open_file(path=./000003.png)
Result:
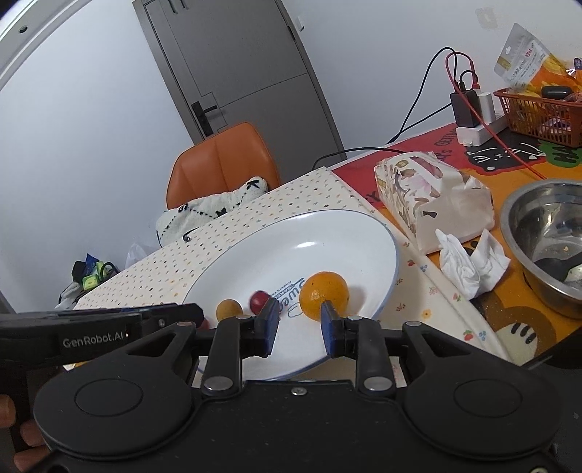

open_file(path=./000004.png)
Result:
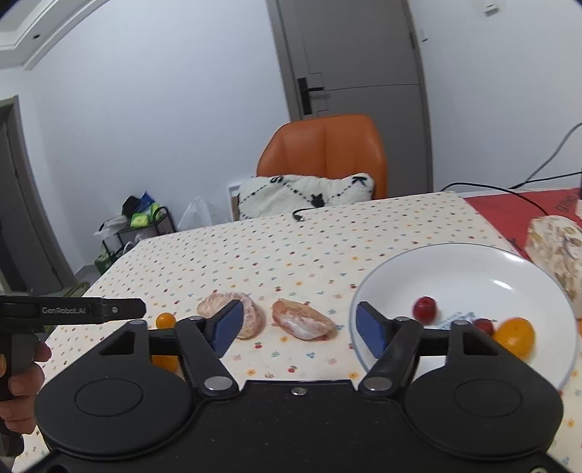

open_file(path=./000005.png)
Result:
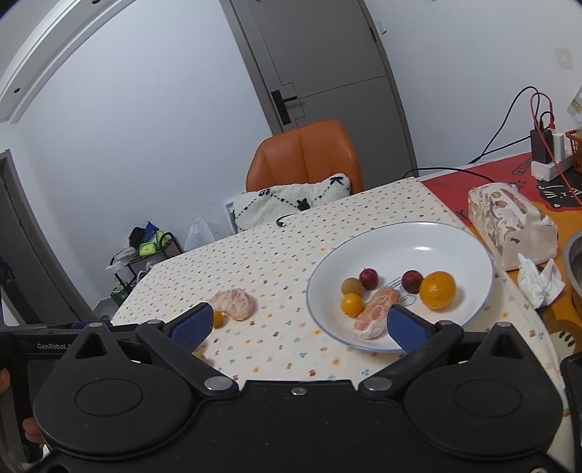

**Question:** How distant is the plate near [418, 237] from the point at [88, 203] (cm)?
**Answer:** Roughly 252.2 centimetres.

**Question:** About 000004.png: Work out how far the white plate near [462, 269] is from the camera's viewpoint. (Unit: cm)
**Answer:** Roughly 25.0 centimetres.

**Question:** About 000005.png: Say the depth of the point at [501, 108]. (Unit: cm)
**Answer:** Roughly 65.4 centimetres.

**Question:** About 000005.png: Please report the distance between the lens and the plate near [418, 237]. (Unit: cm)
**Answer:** Roughly 33.1 centimetres.

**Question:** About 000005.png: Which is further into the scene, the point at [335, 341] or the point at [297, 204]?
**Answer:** The point at [297, 204].

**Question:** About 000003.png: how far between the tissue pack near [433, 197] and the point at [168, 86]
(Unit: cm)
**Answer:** Roughly 171.7 centimetres.

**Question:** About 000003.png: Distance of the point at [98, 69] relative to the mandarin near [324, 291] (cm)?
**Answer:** Roughly 200.7 centimetres.

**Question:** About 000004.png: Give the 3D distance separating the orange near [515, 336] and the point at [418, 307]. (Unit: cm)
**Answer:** Roughly 9.3 centimetres.

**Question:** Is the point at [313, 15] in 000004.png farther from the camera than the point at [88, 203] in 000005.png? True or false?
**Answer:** False.

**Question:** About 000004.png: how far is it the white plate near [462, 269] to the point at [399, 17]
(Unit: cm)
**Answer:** Roughly 175.6 centimetres.

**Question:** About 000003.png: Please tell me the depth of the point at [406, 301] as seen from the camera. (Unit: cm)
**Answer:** Roughly 19.6 centimetres.

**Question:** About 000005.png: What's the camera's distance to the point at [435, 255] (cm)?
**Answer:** Roughly 30.4 centimetres.

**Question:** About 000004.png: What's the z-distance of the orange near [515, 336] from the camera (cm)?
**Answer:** Roughly 14.5 centimetres.

